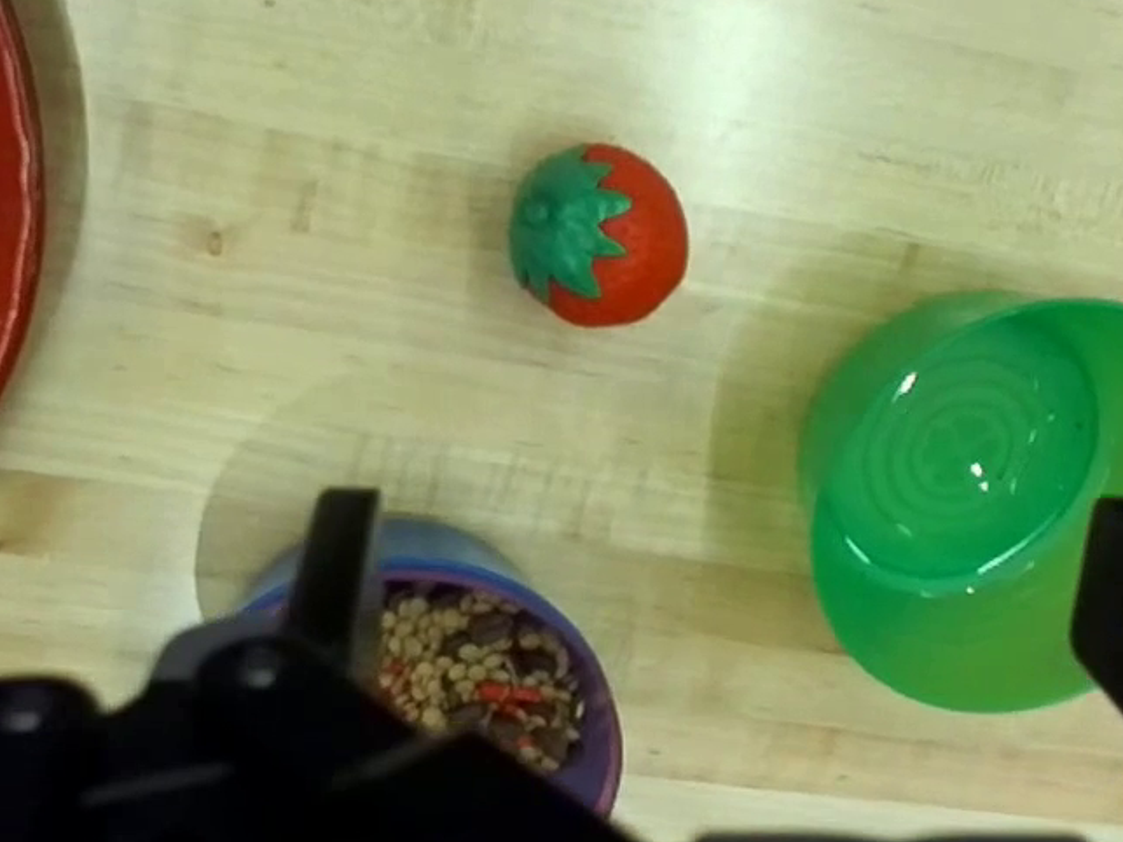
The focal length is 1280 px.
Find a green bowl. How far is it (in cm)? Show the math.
Location: (1015, 406)
Edges: (1026, 299), (1026, 708)
Size in pixels = 708 - 299 = 409 px
True size ≈ 11.3 cm
Distance = focal length × true size / size in pixels = 1280 × 11.3 / 409 = 35.4 cm
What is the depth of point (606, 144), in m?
0.330
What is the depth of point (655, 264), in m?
0.301
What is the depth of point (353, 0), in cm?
31.2
